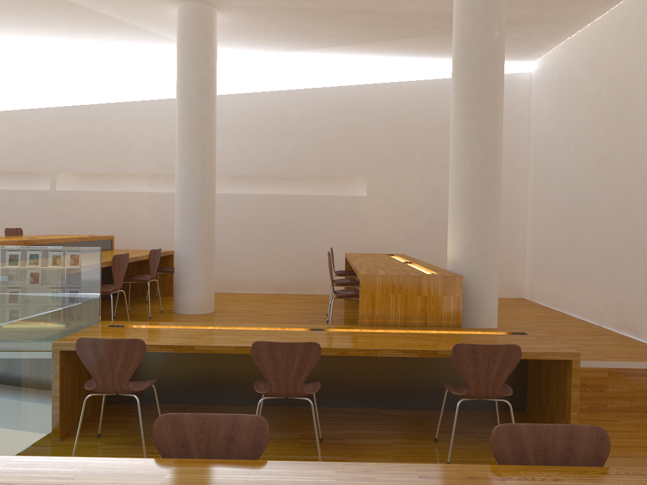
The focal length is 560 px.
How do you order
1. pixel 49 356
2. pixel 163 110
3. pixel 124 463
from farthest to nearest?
pixel 163 110 > pixel 49 356 > pixel 124 463

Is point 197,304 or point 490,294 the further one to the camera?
point 197,304

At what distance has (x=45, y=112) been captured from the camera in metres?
7.75

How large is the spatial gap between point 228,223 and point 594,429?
640cm

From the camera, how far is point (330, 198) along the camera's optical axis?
777 cm

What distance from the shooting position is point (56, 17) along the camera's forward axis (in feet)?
21.4

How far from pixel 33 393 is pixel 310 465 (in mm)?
2334

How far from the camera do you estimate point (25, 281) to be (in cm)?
409

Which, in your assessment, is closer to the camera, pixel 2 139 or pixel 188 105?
pixel 188 105

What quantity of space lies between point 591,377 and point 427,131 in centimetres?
444

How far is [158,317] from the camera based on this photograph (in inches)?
224

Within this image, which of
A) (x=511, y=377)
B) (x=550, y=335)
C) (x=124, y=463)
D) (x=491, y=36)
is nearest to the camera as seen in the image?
(x=124, y=463)

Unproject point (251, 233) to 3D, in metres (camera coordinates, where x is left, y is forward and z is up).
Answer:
(1.00, 7.79, 0.12)

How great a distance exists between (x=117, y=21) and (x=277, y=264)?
11.9 ft

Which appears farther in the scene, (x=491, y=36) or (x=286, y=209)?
(x=286, y=209)

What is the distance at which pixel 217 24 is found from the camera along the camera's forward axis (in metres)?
6.06

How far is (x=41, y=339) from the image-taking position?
11.1 feet

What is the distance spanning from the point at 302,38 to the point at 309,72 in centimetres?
106

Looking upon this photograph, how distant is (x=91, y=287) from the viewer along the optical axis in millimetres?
4129

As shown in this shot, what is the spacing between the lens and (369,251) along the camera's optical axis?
25.6 ft

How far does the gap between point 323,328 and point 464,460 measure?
1.30m

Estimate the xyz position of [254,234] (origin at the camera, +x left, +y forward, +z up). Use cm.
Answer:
(96, 779, 11)

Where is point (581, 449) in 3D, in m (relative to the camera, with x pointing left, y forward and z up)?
(-0.85, 1.84, -0.68)
